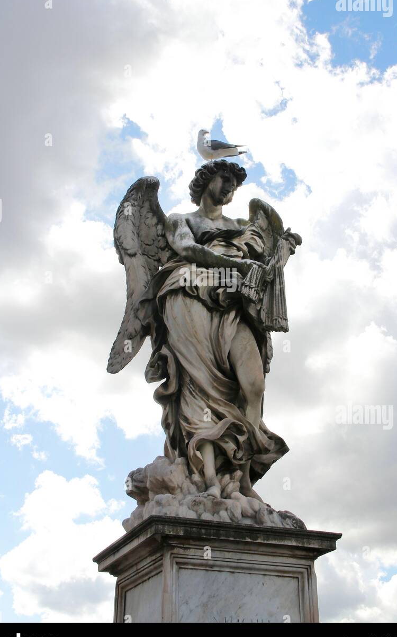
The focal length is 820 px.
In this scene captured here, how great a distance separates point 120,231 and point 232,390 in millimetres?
2312

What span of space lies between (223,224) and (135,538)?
144 inches

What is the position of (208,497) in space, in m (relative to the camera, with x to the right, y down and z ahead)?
(0.08, 1.54, 7.08)

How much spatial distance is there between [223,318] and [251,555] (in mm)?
2379

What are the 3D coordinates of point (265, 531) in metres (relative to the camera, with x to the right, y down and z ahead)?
(0.57, 1.79, 6.88)

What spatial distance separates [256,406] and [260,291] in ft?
3.75

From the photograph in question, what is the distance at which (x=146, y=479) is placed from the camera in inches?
304

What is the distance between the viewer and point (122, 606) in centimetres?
750

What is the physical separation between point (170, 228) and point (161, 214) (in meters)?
0.38

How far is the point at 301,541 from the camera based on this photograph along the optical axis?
6974 millimetres

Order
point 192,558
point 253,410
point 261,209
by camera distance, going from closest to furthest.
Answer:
point 192,558, point 253,410, point 261,209

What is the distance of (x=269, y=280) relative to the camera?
8158 millimetres

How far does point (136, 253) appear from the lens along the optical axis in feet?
29.5

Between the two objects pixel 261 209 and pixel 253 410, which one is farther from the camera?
pixel 261 209

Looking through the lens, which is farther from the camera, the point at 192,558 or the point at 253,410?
the point at 253,410

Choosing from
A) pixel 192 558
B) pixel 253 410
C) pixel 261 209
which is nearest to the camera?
pixel 192 558

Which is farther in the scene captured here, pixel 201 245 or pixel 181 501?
pixel 201 245

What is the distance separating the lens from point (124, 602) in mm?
7498

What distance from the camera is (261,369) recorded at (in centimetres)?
803

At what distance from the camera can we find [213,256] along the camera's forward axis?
834 cm

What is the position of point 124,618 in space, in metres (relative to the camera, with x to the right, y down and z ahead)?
(-0.66, 2.69, 7.37)

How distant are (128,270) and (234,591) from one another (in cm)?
372
